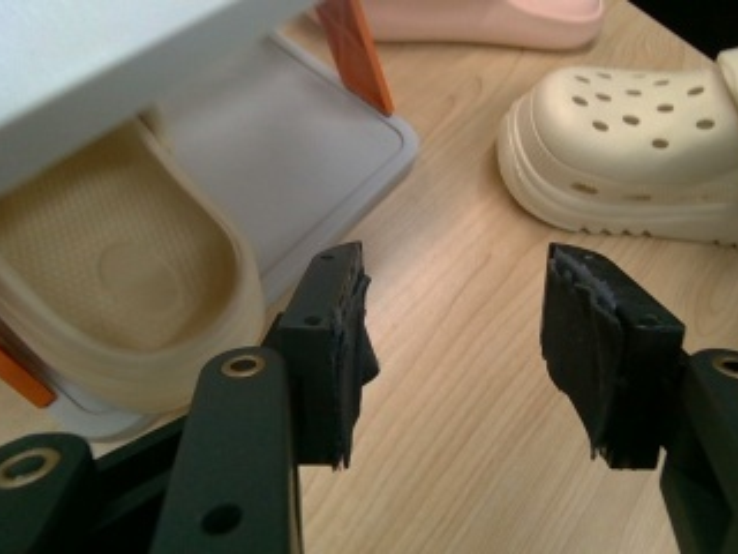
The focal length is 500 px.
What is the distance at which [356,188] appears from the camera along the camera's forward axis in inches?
11.42

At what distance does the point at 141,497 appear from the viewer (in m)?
0.067

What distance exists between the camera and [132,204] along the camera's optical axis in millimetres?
223

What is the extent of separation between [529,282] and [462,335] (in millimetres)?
58

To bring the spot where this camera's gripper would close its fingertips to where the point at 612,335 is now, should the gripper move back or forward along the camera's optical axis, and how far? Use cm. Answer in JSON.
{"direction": "back", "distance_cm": 3.4}

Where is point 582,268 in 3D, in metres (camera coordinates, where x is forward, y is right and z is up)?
(0.092, 0.040, 0.002)

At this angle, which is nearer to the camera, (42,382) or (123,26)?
(123,26)

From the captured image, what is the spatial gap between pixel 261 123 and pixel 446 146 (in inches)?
4.66

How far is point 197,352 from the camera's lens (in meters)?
0.187

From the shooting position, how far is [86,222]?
0.219 metres

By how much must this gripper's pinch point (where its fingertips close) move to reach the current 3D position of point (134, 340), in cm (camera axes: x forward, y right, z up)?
(8.7, -10.7, -2.2)

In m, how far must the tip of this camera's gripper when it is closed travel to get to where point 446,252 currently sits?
0.184

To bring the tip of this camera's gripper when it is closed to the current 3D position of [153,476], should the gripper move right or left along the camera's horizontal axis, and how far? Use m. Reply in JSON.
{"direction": "left", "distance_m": 0.048}

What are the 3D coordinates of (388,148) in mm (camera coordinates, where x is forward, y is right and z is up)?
(306, 13, 78)

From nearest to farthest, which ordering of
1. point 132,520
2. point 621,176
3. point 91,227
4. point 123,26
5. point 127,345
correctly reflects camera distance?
point 132,520
point 123,26
point 127,345
point 91,227
point 621,176

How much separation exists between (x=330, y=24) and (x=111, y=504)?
0.960ft

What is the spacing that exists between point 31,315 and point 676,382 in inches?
7.66

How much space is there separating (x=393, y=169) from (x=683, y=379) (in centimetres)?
24.6

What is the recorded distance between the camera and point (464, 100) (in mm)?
354

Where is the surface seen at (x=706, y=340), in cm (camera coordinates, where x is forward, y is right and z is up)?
(29.3, 20.9, -3.9)

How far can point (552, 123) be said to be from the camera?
0.271 metres

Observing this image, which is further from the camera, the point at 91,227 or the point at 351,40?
the point at 351,40

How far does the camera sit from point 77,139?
95 millimetres

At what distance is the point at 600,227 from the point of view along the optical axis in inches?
12.23

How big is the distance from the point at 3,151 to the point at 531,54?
0.393 metres

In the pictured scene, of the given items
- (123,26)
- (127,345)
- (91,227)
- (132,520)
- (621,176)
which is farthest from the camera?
(621,176)

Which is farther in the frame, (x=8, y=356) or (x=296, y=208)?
(x=296, y=208)
